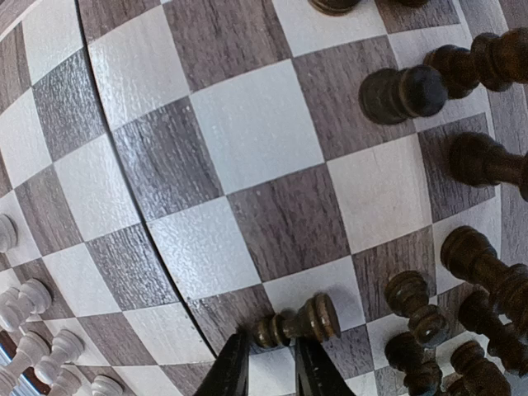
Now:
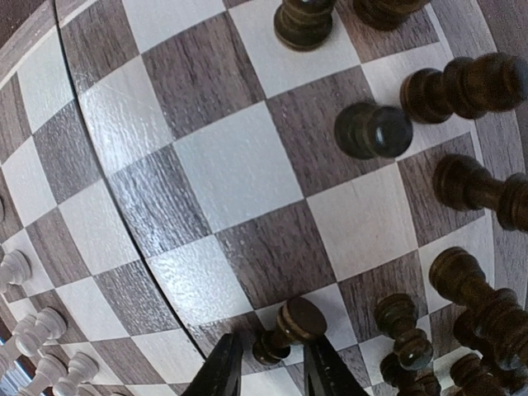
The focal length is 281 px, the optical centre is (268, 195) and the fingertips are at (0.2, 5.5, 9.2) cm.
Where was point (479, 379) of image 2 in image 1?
[481, 365]
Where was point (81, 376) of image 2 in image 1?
[65, 355]
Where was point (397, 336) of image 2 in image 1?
[410, 313]
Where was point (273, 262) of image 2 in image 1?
[287, 230]
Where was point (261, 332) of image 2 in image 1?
[268, 309]
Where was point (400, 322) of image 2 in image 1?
[413, 299]
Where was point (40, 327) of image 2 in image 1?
[23, 299]
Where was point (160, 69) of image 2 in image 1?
[182, 20]
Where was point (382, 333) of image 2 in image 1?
[392, 312]
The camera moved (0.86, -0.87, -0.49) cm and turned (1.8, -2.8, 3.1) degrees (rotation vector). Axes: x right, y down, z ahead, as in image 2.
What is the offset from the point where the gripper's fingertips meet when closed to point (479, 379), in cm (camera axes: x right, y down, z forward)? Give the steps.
Same point in image 1: (481, 365)
Lens distortion: too large to triangulate
Estimated depth ≈ 7.9 cm
Right of the camera ≈ 9.2 cm
Down from the camera ≈ 8.0 cm
From the fingertips = (right, down, depth) - fingertips = (9.2, 8.0, 7.9) - (0.2, 5.5, 9.2) = (9.0, 2.5, -1.3) cm
Would closing now pinch that exact spot? no
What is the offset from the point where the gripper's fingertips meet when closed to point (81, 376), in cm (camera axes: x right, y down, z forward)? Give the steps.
Same point in image 1: (65, 355)
Lens distortion: too large to triangulate
Estimated depth ≈ 9.7 cm
Right of the camera ≈ -9.2 cm
Down from the camera ≈ 8.9 cm
From the fingertips = (right, down, depth) - fingertips = (-9.2, 8.9, 9.7) - (0.2, 5.5, 9.2) = (-9.4, 3.4, 0.5) cm
Would closing now pinch that exact spot? no
